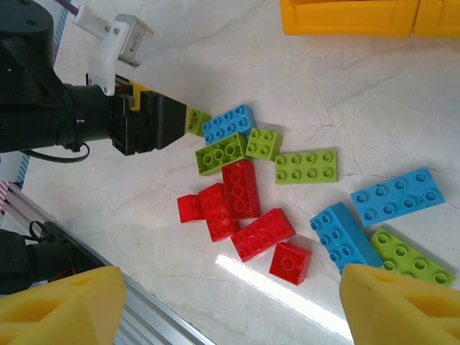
The light blue lego located at x=238, y=120 is the target; the vertical direction the blue brick located at x=412, y=192 needs to travel in the image is up.
From the jaws, the blue brick located at x=412, y=192 is off to the right as seen in the photo.
On the horizontal axis of the image, the light blue lego located at x=238, y=120 is positioned relative to the gripper on the right.
